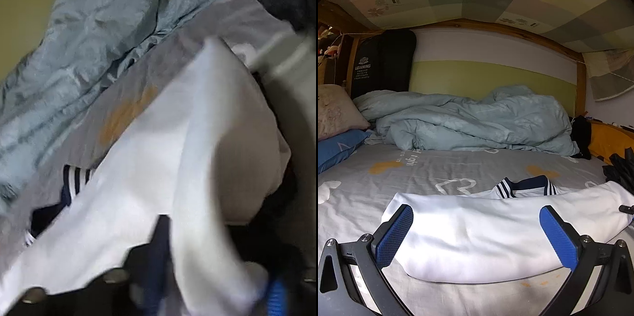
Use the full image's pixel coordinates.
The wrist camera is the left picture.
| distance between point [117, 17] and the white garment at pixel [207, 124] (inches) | 21.1 |
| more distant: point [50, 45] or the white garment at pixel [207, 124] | point [50, 45] |
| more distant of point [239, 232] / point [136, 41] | point [136, 41] |
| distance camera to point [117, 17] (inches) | 21.6 |
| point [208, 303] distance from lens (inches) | 3.3 |
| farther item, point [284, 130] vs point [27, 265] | point [27, 265] |
